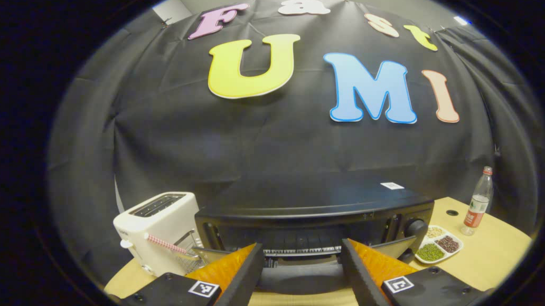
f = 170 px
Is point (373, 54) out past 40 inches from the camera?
no

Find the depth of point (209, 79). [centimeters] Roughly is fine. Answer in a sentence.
The z-distance from the camera to point (209, 79) is 54 centimeters.

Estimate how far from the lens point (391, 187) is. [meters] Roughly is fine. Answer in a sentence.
Seen from the camera, point (391, 187) lies at a depth of 0.23 meters.

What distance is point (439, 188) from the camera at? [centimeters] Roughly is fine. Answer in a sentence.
The range from the camera to point (439, 188) is 43 centimeters.

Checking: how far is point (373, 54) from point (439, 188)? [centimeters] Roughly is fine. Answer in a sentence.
The 3D distance between point (373, 54) and point (439, 188) comes to 70 centimeters.

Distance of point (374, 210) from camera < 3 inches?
no

